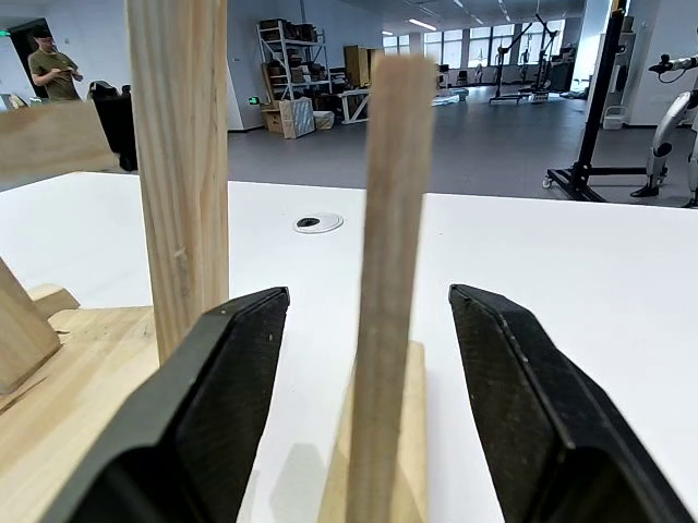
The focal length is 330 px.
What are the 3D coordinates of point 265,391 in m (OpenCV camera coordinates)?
(-0.024, 0.028, 0.083)

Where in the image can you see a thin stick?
(384, 163)

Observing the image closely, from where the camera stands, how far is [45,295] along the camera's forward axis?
0.24 meters

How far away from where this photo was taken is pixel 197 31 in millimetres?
102

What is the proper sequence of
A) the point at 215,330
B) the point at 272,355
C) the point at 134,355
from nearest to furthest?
the point at 215,330
the point at 272,355
the point at 134,355

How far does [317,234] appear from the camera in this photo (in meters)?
0.36

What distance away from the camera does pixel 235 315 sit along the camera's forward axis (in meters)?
0.07

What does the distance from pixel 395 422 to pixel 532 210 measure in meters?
0.35

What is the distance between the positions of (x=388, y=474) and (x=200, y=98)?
4.93 inches

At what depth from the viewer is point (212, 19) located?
0.351 ft

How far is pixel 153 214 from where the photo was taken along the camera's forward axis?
11.5 cm

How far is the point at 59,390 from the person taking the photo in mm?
160

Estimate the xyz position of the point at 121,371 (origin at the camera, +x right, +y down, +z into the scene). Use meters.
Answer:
(-0.121, 0.047, 0.167)

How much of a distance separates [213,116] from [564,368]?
0.13m

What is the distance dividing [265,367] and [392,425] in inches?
1.32

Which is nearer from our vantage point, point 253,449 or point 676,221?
point 253,449

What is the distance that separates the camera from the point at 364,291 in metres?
0.07

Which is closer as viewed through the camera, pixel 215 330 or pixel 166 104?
pixel 215 330
